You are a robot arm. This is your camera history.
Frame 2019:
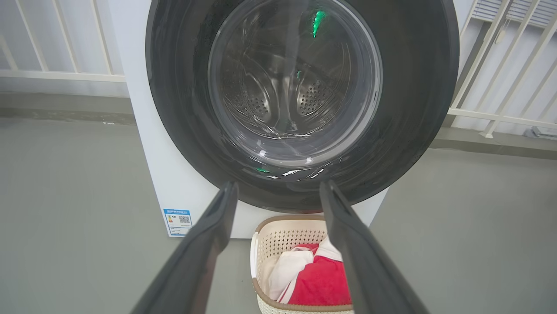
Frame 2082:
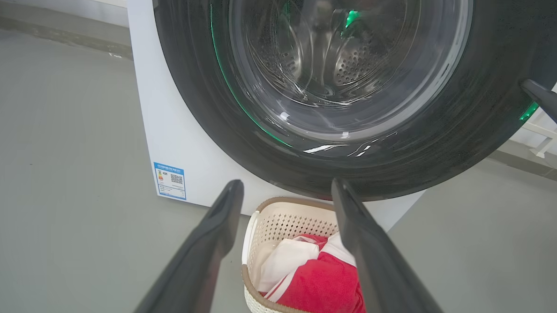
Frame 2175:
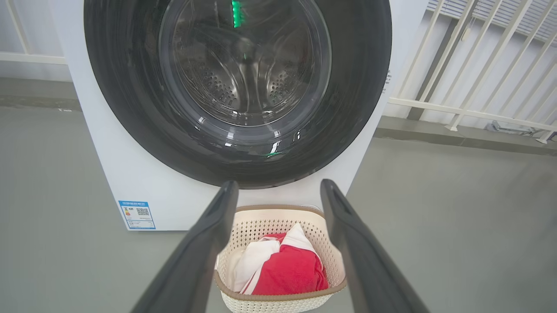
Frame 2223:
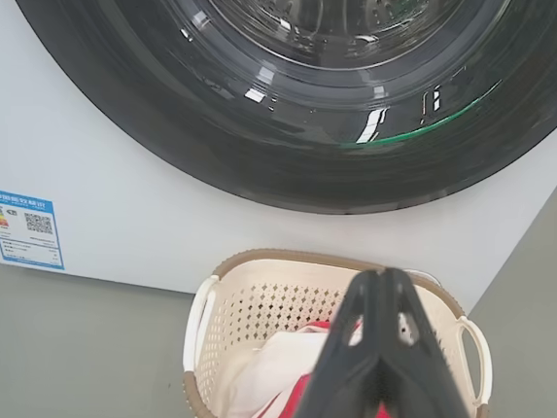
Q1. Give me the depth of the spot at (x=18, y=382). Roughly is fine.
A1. ~51 centimetres.

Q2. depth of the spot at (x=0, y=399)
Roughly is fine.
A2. ~50 centimetres.

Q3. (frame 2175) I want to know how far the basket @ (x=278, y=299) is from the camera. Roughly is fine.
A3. ~41 centimetres.

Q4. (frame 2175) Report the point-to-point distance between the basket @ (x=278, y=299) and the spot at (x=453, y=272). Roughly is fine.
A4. ~73 centimetres.

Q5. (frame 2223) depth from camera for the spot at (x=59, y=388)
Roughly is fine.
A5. ~52 centimetres.

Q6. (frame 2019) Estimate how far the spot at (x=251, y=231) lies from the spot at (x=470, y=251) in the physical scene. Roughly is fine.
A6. ~89 centimetres.

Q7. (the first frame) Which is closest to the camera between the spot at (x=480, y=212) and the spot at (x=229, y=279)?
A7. The spot at (x=229, y=279).

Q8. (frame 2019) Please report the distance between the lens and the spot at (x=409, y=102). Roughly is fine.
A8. ~40 centimetres.

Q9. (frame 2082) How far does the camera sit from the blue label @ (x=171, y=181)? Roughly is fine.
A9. ~55 centimetres.

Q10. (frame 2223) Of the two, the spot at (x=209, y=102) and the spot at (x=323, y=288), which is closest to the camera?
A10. The spot at (x=209, y=102).

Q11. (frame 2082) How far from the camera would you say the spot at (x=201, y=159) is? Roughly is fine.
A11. ~50 centimetres.

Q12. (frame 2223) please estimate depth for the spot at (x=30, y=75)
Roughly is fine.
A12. ~49 centimetres.

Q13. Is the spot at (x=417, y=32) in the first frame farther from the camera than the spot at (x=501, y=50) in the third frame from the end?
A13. Yep.

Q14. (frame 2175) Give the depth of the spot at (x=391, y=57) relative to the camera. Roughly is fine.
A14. ~40 centimetres.

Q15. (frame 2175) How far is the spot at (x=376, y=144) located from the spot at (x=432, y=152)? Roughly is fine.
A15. ~56 centimetres.

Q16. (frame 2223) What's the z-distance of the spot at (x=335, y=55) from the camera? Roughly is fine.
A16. ~48 centimetres.

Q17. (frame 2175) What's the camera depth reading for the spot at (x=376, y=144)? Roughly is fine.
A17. ~149 centimetres.

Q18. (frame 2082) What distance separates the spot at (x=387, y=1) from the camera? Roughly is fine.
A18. ~33 centimetres.

